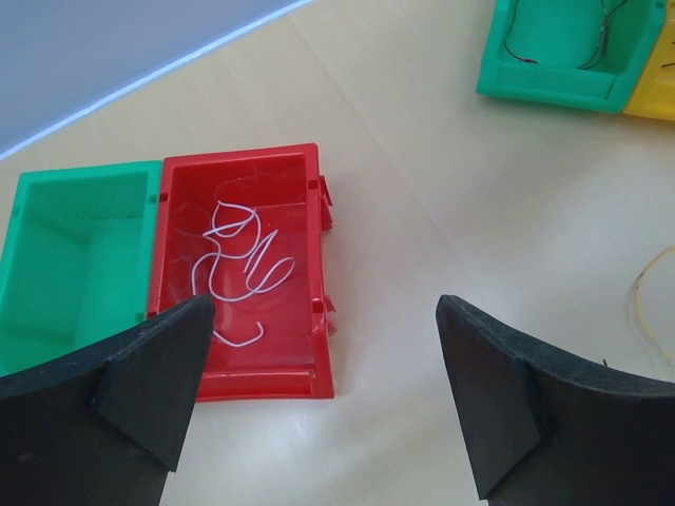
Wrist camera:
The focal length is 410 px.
As pictured, is the red plastic bin seen at (277, 181) to the left or the right of the gripper fingers? Left.
Which way must the yellow bin seen at (652, 100) move to reach the red plastic bin seen at (277, 181), left or right? Left.
Down or up in the picture: which way must the yellow bin seen at (652, 100) go to end up at the red plastic bin seen at (277, 181)? Down.
